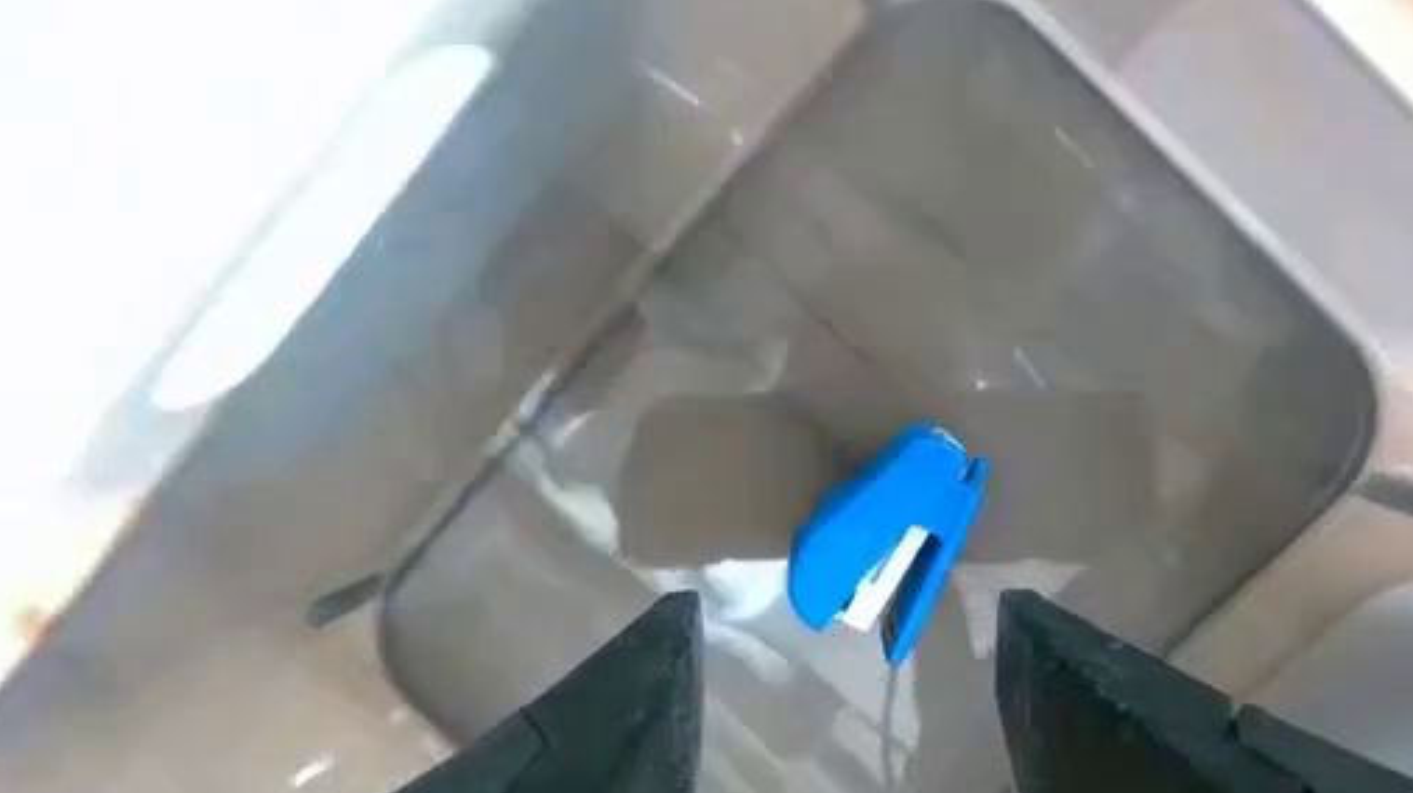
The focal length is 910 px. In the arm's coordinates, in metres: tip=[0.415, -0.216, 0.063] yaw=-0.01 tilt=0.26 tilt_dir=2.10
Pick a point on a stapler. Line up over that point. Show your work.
Stapler: at (878, 545)
Spot straight below the gripper: (882, 562)
Error right in the image ≈ -0.001 m
Error up in the image ≈ 0.003 m
Image right, in the arm's axes = (cos(yaw), sin(yaw)) = (cos(-0.01), sin(-0.01)) = (1.000, -0.010)
Image up, in the arm's axes = (-sin(yaw), cos(yaw)) = (0.010, 1.000)
Move = error right × image right + error up × image up = -0.001 × (1.000, -0.010) + 0.003 × (0.010, 1.000) = (-0.001, 0.003) m
New position = tip + move = (0.415, -0.216) + (-0.001, 0.003) = (0.414, -0.213) m
Distance to move = √((-0.001)² + 0.003²) = 0.003 m
Already lined up (within 0.02 m)? 0.003 < 0.02, so yes
